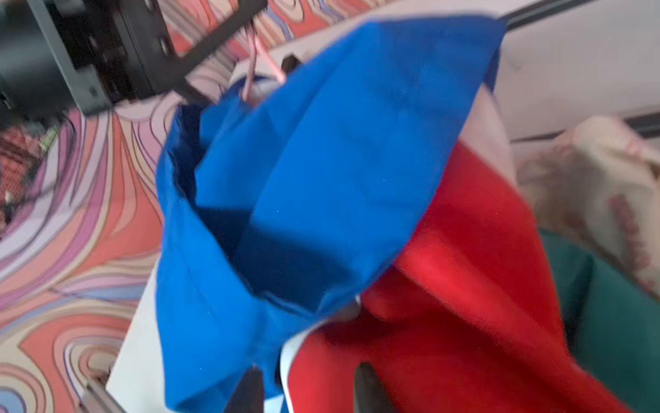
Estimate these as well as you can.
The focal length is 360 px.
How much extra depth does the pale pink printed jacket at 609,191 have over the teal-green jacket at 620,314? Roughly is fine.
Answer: 3 centimeters
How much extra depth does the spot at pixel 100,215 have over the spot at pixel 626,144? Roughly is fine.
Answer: 52 centimeters
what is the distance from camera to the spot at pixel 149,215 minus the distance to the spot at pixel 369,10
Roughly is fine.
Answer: 12 centimeters
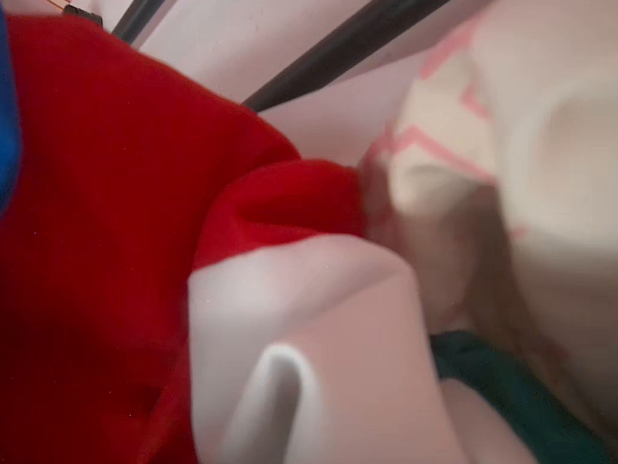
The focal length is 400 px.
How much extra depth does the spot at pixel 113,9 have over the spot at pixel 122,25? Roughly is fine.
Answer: 9 centimeters
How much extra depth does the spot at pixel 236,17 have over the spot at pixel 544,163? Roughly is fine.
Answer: 25 centimeters
